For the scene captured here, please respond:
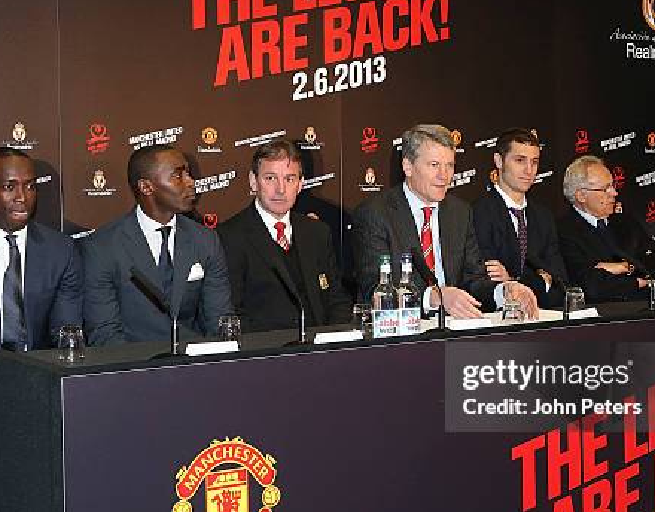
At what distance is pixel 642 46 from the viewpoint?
278 inches

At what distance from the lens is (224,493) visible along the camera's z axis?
316 centimetres

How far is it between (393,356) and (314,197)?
243 centimetres

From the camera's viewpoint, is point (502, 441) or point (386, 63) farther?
point (386, 63)

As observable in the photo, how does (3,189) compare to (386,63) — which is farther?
(386,63)

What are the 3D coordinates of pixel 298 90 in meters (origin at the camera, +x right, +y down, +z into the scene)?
(-0.13, -0.73, 5.75)

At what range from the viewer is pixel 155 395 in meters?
3.08

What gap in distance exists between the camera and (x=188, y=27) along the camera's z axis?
17.8ft

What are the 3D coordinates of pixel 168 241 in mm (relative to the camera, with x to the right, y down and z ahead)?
(-562, -50, 4631)

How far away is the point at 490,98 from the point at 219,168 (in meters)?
1.58

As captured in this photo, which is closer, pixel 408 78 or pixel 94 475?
pixel 94 475

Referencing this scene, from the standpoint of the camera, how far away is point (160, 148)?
190 inches

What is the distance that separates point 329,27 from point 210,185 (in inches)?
36.7

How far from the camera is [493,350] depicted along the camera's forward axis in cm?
370

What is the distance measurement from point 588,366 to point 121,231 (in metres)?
1.73

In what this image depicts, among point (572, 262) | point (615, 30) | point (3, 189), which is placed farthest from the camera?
point (615, 30)

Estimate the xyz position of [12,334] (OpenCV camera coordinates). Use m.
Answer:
(-1.11, 0.28, 4.63)

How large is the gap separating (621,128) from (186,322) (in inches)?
129

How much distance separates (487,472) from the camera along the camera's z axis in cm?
365

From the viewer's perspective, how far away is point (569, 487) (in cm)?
381

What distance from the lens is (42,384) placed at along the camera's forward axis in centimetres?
300

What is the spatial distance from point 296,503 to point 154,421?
0.46 meters

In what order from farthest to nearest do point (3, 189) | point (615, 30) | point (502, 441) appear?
1. point (615, 30)
2. point (3, 189)
3. point (502, 441)
